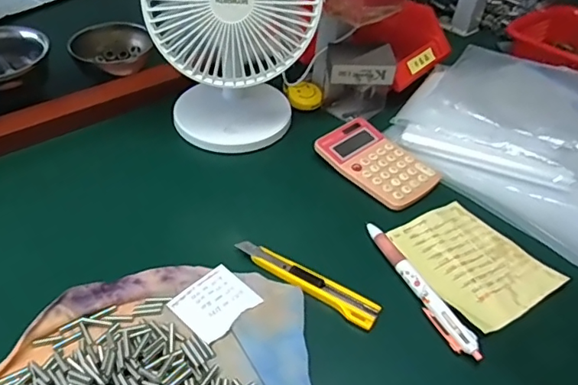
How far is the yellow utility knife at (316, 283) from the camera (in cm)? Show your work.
Edge pixels: (238, 242), (376, 320)
Physical span across the view ≈ 13.2 cm
Apparent span = √((376 - 238)² + (320 - 242)²) = 159 px
Focal length ≈ 520 px
Depth = focal length × physical span / apparent span = 520 × 13.2 / 159 = 43.2 cm
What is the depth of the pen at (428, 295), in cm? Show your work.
Edge pixels: (367, 229), (482, 358)
Physical span across the view ≈ 14.3 cm
Apparent span = √((482 - 367)² + (358 - 229)²) = 173 px
Depth = focal length × physical span / apparent span = 520 × 14.3 / 173 = 43.0 cm
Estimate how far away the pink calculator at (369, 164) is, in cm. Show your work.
Edge pixels: (331, 131), (422, 197)
Physical span across the view ≈ 11.7 cm
Apparent span = √((422 - 331)² + (197 - 131)²) = 112 px
Depth = focal length × physical span / apparent span = 520 × 11.7 / 112 = 54.3 cm
